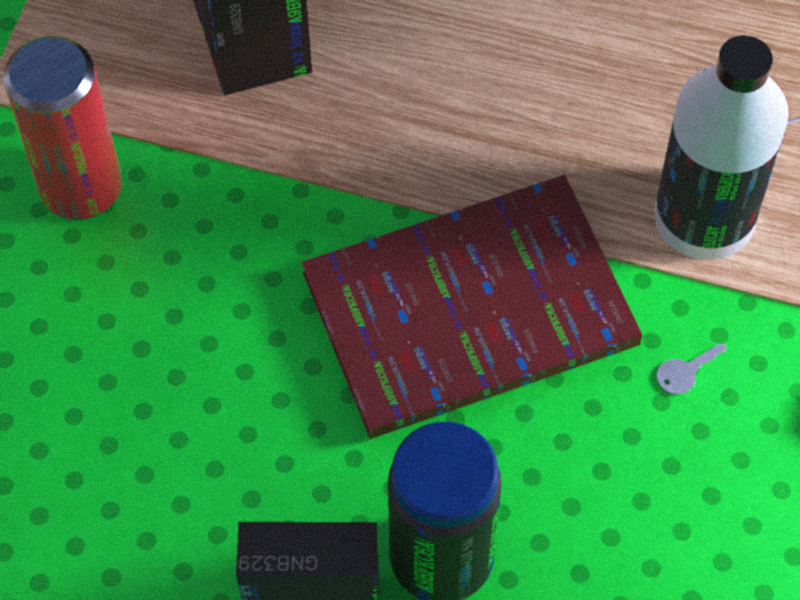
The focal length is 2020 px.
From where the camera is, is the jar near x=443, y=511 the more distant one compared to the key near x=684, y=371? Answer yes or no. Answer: No
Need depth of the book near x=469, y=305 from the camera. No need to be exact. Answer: 1.2 m
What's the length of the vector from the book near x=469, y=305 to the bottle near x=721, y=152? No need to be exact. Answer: 0.2 m
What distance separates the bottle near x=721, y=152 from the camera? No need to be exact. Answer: 1.2 m
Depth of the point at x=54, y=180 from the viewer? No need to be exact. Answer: 1.2 m
